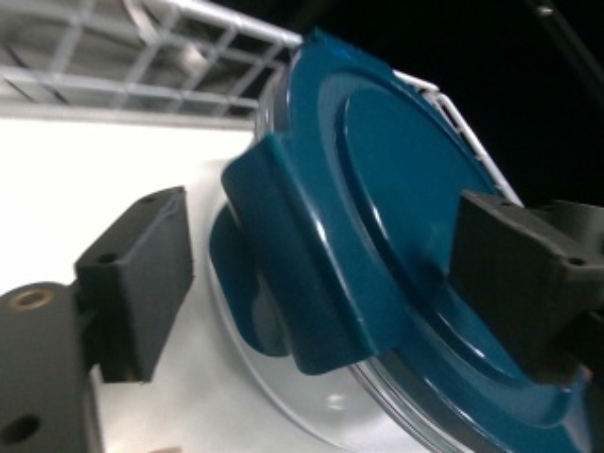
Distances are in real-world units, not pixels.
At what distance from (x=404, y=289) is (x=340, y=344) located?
27 mm

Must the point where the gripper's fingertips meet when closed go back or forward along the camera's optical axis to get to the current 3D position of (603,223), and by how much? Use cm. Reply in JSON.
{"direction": "forward", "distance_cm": 4.8}

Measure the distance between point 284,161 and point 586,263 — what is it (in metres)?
0.066

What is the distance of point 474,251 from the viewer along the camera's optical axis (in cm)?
10.0

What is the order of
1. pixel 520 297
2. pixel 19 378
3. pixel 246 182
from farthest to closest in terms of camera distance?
pixel 246 182 → pixel 520 297 → pixel 19 378

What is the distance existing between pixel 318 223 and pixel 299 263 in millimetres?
11

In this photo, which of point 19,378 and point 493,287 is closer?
point 19,378

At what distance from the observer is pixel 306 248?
9.7cm

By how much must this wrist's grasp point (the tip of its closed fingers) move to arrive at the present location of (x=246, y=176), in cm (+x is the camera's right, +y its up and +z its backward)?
(-1.7, 0.8, 0.1)

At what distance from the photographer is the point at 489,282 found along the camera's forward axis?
0.094 m

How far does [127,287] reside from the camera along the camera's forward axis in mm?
73

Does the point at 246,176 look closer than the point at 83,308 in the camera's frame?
No

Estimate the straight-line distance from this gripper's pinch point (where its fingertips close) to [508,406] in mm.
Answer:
81

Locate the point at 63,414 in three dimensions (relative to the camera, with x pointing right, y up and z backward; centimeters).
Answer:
(-3.0, -2.3, -5.0)

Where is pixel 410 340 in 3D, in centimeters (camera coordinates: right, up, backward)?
(2.7, -2.9, -10.3)

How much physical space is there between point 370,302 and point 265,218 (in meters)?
0.033

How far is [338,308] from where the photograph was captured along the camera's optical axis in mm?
94

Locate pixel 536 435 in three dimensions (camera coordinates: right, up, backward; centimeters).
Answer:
(6.7, -6.0, -11.7)

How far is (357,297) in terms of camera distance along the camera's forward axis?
0.095m

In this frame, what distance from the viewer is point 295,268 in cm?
9.9

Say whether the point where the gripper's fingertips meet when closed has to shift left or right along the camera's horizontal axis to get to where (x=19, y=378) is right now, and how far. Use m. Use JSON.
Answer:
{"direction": "left", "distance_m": 0.041}

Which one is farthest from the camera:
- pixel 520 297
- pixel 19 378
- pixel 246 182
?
pixel 246 182

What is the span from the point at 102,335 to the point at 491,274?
0.271ft

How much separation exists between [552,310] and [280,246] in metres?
0.058

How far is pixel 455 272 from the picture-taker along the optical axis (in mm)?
110

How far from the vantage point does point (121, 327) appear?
75 millimetres

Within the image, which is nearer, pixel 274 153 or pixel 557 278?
pixel 557 278
